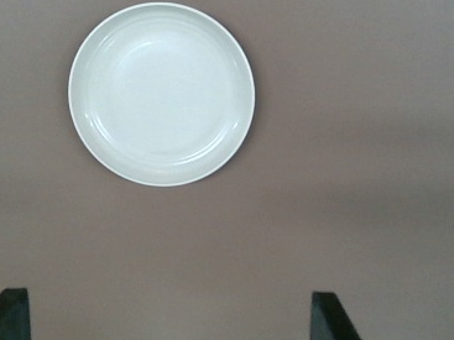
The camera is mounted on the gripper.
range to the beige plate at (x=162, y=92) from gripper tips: 38 centimetres
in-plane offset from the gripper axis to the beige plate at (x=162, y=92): 3 centimetres to the left and 6 centimetres up
